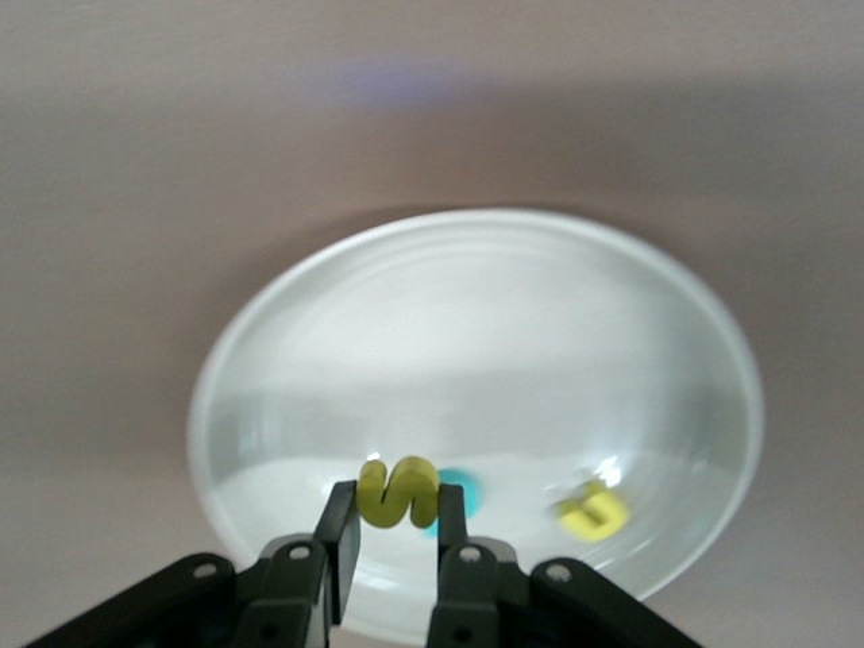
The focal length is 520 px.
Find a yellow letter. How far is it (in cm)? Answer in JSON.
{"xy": [591, 513], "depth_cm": 21.9}
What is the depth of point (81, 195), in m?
0.17
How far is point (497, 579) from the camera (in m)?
0.11
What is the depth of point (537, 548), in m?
0.23
